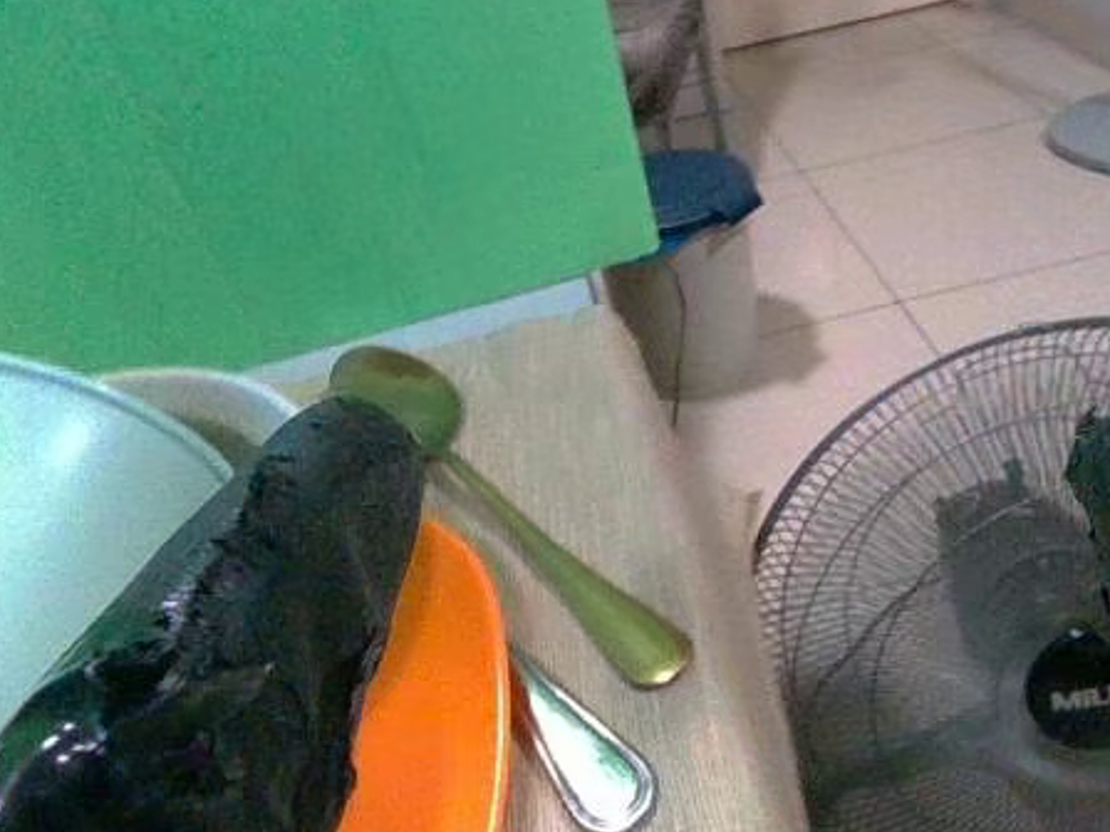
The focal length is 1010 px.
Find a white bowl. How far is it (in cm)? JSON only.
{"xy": [38, 486], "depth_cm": 22.2}
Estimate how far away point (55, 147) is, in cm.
35.2
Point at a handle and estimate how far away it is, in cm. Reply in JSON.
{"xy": [605, 783], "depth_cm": 24.0}
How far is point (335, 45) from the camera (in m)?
0.351
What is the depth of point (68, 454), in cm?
22.7
